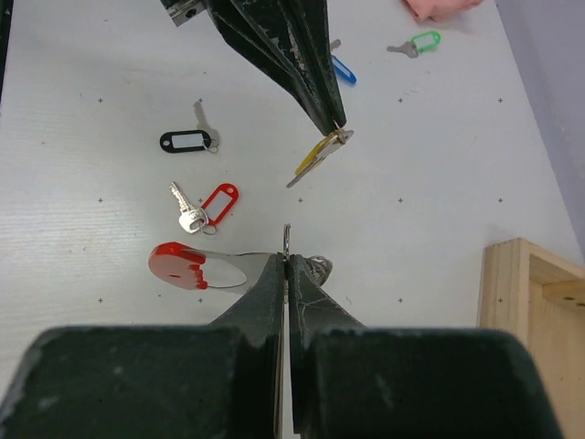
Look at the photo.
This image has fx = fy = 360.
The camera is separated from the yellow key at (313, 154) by 19.7 cm.
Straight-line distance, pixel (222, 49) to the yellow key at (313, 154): 26.7 cm.
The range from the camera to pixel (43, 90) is 31.7 cm.
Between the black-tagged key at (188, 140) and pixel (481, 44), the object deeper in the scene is pixel (481, 44).
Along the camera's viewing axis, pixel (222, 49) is 39.6 cm out.
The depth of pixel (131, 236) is 30.5 cm.
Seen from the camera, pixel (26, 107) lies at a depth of 30.8 cm.
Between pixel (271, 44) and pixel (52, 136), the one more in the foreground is pixel (271, 44).
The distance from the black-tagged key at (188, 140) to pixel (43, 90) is 13.2 cm.
